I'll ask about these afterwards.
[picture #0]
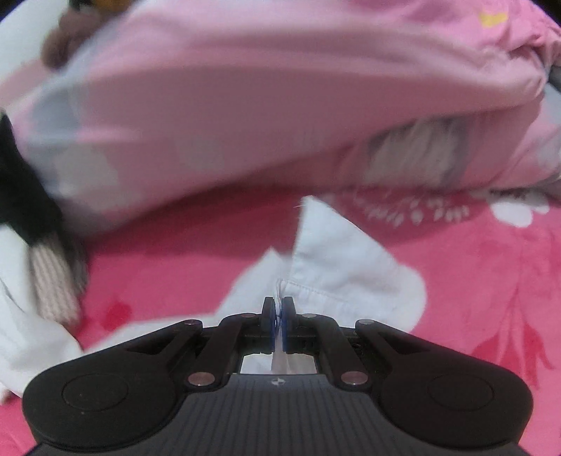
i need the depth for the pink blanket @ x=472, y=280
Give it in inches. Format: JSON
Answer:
{"value_in": 9}
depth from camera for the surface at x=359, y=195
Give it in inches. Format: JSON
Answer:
{"value_in": 13}
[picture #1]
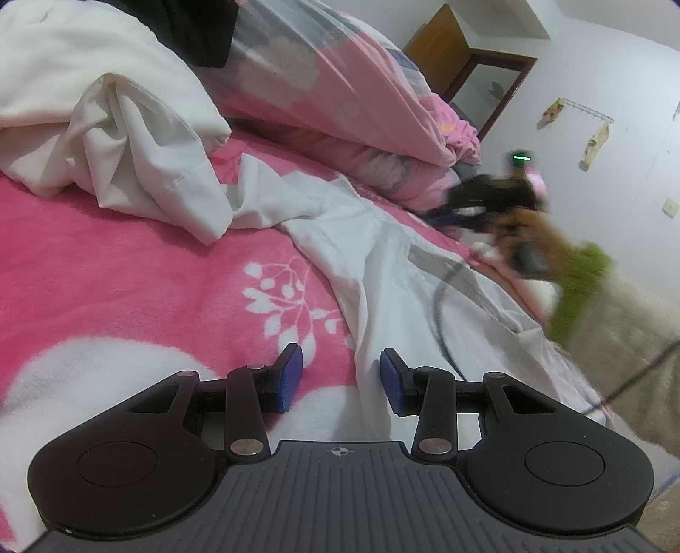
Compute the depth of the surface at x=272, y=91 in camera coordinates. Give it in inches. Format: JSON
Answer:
{"value_in": 17}
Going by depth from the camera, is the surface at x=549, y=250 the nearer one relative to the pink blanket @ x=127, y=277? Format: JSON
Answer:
{"value": false}
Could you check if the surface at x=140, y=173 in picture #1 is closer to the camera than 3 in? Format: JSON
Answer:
{"value": false}
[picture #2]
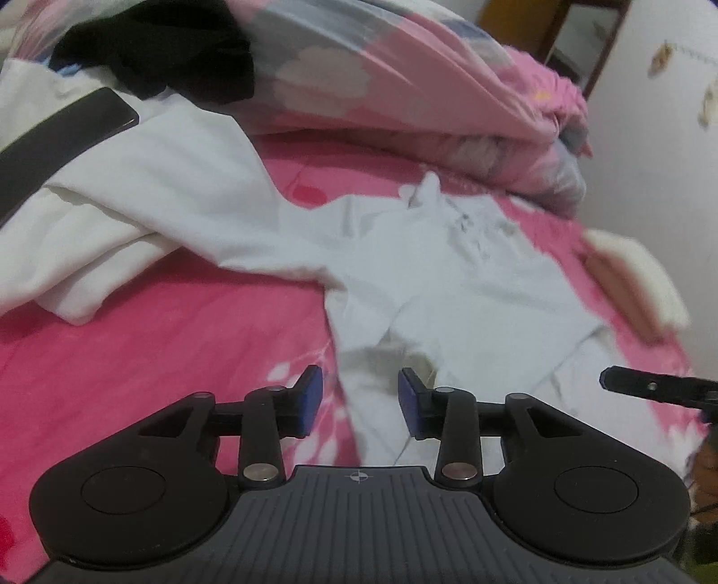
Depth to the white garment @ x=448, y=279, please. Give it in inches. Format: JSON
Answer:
{"value_in": 15}
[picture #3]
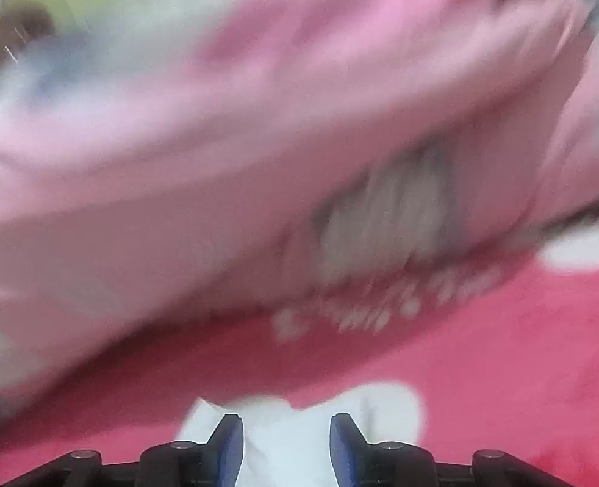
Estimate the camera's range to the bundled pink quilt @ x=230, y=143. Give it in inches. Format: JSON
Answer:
{"value_in": 11}
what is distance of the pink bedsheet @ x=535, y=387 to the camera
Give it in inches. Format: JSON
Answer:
{"value_in": 11}
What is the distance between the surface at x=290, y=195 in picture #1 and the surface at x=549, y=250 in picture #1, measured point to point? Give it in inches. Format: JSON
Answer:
{"value_in": 12}
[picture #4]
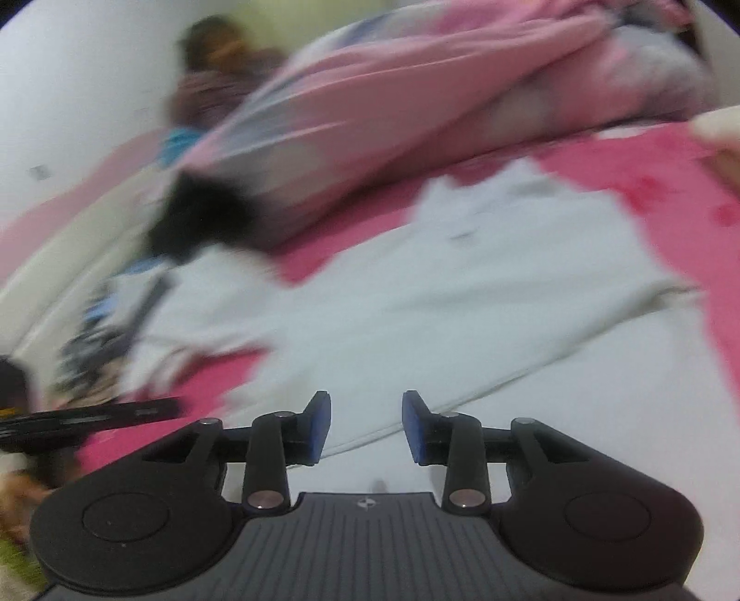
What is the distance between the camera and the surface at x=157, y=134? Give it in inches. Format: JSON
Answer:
{"value_in": 50}
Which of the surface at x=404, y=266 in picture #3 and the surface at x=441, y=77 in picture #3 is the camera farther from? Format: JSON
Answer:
{"value": "surface at x=404, y=266 in picture #3"}
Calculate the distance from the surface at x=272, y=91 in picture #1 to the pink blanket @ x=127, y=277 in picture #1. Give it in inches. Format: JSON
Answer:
{"value_in": 17}
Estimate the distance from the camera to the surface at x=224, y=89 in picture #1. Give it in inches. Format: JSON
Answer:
{"value_in": 16}
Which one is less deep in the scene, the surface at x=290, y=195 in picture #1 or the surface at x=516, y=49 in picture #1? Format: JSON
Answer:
{"value": "surface at x=290, y=195 in picture #1"}
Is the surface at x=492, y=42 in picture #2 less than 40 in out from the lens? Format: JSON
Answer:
{"value": true}
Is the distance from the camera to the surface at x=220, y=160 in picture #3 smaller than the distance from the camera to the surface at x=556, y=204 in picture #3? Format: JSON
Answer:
{"value": true}
